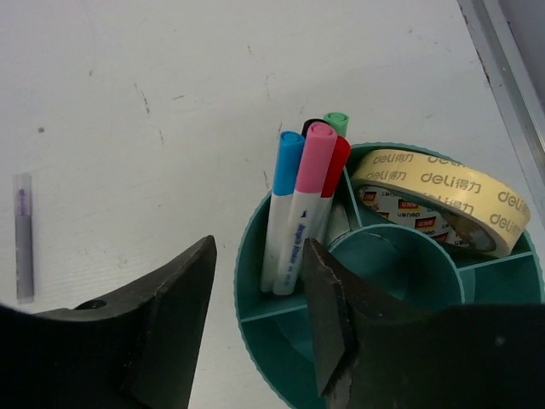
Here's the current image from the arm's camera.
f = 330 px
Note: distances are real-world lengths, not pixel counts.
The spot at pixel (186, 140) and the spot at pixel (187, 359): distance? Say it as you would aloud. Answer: Twenty-two centimetres
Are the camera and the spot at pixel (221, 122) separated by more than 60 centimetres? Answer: No
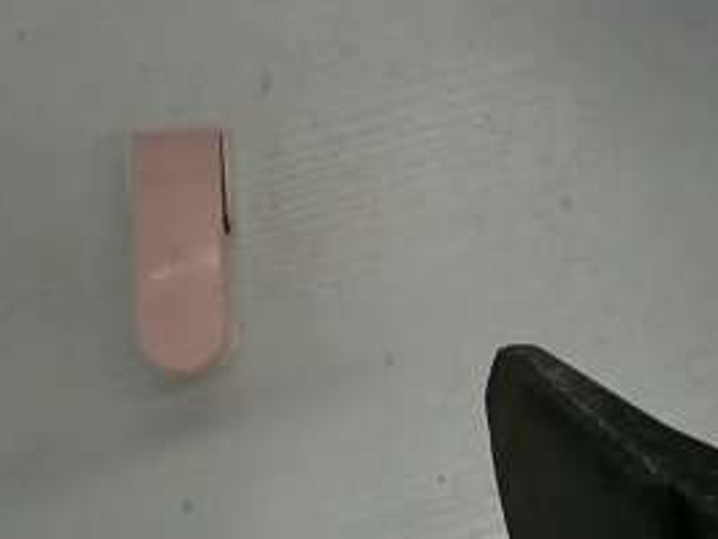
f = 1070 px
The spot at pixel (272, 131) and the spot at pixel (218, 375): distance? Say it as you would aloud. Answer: Seven centimetres
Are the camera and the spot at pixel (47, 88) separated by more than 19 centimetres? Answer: Yes
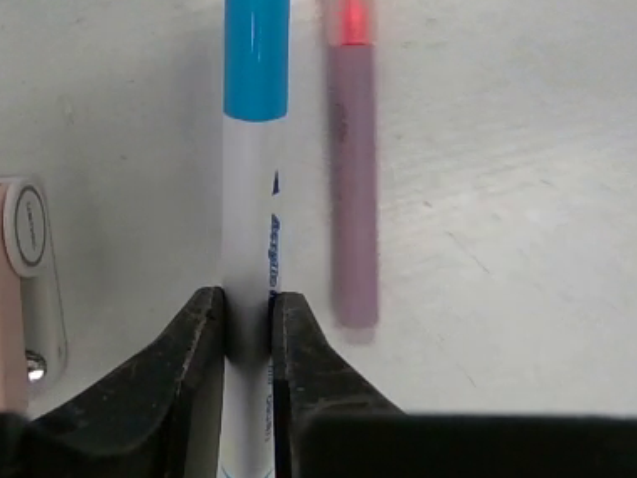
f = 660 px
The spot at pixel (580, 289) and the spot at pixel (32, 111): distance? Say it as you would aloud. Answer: Sixteen centimetres
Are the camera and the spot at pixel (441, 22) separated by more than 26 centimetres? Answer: No
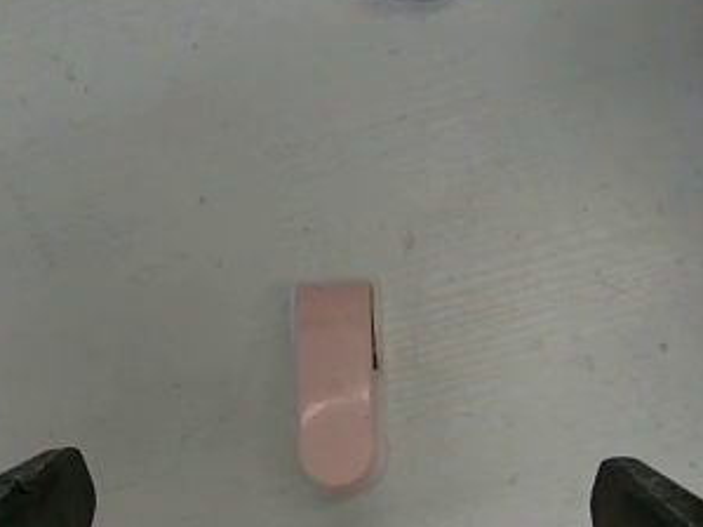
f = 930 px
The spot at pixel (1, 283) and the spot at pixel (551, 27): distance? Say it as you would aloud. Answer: Twenty centimetres
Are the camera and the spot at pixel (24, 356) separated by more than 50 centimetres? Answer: No
